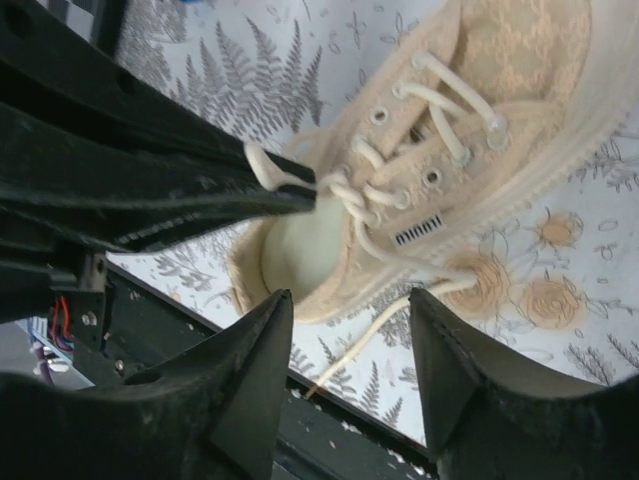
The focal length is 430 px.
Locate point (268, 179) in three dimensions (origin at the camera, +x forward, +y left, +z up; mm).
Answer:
(163, 19, 22)

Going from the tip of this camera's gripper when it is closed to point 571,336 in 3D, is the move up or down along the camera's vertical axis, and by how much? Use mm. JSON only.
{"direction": "down", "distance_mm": 30}

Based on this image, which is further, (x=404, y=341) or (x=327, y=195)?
(x=404, y=341)

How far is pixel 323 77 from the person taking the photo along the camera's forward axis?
281 mm

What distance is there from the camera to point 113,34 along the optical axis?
0.384 m

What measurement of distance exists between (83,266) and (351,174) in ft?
0.382

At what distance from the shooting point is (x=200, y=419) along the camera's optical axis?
2.49 inches

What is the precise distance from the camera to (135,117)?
0.445 ft

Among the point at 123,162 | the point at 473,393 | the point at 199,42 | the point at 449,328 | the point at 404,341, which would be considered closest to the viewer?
the point at 473,393

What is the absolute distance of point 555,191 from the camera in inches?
8.33

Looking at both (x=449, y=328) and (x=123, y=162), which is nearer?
(x=449, y=328)

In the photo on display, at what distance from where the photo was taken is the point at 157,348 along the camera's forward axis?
399mm

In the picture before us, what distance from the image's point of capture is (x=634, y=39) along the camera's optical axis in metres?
0.151

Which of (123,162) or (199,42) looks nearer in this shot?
(123,162)

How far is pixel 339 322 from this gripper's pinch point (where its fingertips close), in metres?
0.147

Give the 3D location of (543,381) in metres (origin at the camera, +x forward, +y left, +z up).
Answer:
(0.067, -0.036, -0.023)

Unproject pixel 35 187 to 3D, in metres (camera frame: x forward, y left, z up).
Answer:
(0.111, 0.070, 0.013)

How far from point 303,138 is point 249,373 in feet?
0.512

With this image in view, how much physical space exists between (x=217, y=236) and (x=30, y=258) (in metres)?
0.195

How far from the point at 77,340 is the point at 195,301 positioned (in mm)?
183

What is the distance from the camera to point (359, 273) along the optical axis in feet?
0.661

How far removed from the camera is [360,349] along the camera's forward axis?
0.284m

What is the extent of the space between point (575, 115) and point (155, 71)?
326 mm

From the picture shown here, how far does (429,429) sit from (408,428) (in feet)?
0.579

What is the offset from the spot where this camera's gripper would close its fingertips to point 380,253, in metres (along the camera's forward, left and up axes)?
(0.045, -0.017, 0.014)

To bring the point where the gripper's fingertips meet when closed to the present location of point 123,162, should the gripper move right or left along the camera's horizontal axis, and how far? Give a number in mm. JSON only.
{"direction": "left", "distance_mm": 69}

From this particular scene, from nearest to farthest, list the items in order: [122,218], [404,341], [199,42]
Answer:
[122,218]
[404,341]
[199,42]
